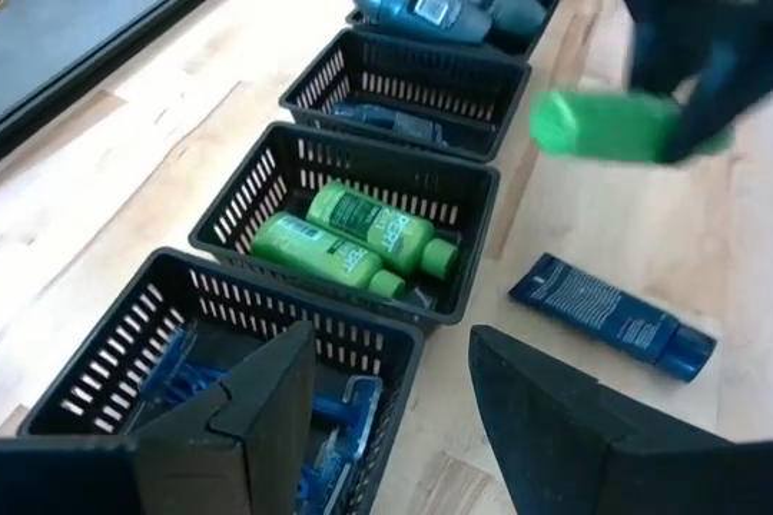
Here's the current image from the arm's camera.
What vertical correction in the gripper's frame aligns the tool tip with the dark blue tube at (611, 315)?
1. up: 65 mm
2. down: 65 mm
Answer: 2.
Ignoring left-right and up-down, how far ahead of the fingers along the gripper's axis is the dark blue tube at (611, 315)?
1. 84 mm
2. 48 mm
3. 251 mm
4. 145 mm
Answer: 4.
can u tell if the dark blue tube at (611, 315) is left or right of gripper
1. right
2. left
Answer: 1.
